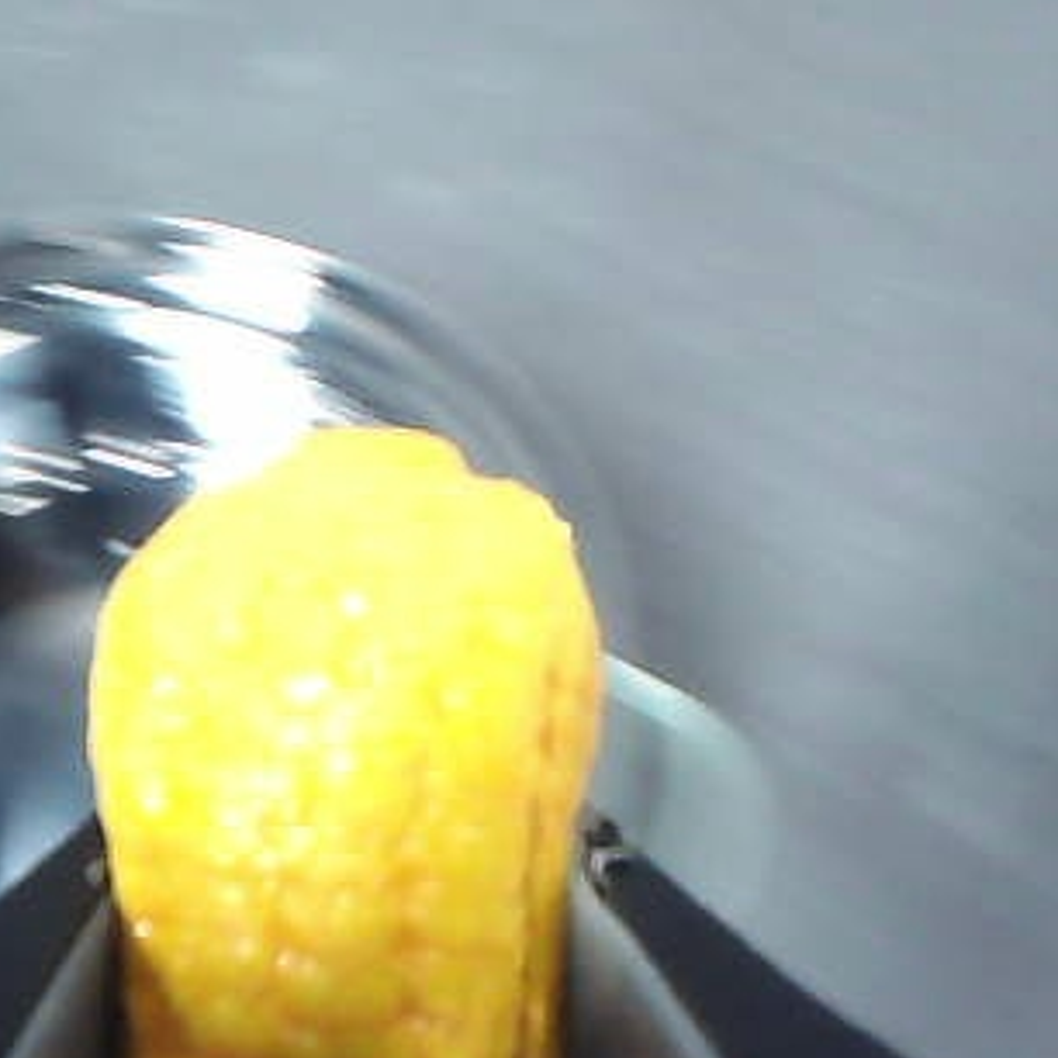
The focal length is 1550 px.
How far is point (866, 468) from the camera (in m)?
0.521
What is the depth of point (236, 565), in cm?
11.1
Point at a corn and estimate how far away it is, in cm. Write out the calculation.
Pixel: (344, 696)
Edges: (119, 904), (561, 904)
Size in the image = 561 - 119 = 442 px
Actual size ≈ 3.1 cm
Depth = focal length × actual size / size in the image = 1550 × 3.1 / 442 = 10.9 cm
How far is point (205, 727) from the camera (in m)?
0.103
